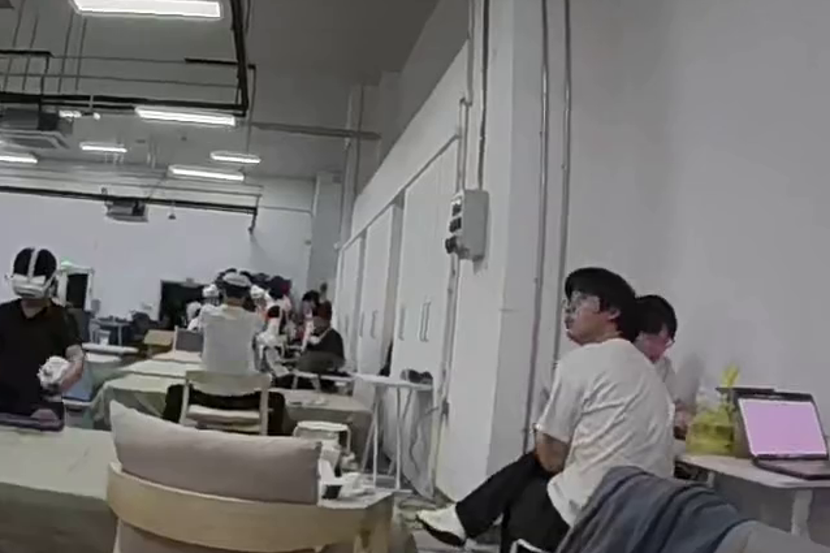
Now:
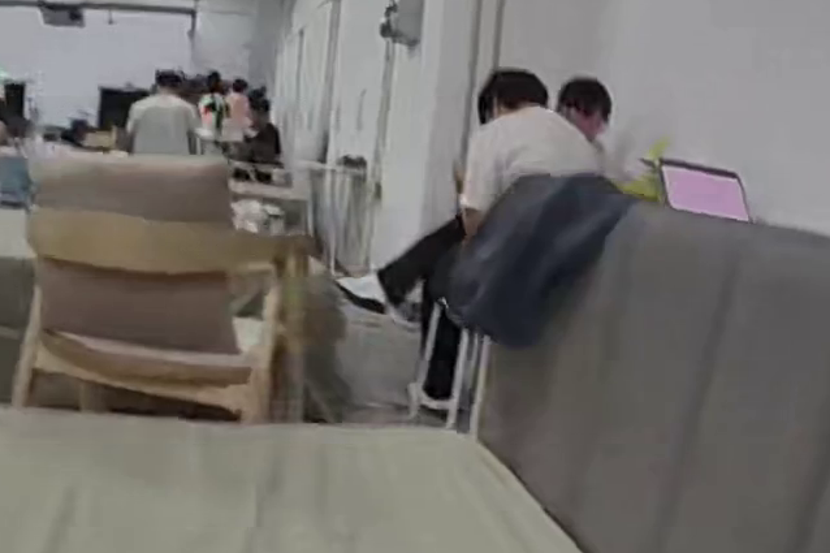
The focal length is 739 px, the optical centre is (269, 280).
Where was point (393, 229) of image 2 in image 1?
[461, 448]
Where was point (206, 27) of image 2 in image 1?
[266, 224]
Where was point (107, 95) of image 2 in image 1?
[167, 289]
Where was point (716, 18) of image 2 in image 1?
[781, 228]
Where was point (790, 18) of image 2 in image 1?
out of view
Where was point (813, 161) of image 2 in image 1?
out of view
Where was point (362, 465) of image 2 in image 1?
out of view
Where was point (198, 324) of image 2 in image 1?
out of view
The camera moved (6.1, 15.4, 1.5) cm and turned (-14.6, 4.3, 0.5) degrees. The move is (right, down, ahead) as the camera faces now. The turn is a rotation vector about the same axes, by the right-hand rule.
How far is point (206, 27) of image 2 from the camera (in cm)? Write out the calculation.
In image 1: (266, 224)
Lens distortion: too large to triangulate
Depth by eye ~ 764.1 cm
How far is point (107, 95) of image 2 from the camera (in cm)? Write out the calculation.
In image 1: (167, 289)
Lens distortion: small
With the camera's turn undone = (167, 289) rotated by (14.6, -4.3, -0.5) degrees = (105, 97)
Disparity in x = 105 - 107 = -2 px, too small to triangulate
Depth by eye ~ 760.8 cm
